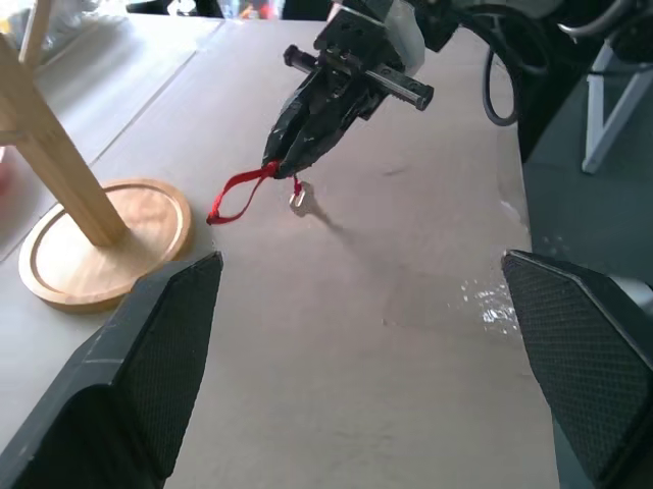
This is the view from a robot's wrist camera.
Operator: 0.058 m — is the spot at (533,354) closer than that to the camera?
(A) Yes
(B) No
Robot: B
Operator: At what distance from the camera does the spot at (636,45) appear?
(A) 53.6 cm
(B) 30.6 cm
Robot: B
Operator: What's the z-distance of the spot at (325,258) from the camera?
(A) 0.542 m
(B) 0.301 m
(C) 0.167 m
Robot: B
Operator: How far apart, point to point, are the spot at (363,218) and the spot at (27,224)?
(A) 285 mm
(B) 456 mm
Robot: A
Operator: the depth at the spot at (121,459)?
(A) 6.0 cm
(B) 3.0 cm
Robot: A
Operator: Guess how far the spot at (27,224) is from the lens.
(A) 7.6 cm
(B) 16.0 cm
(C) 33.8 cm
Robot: C
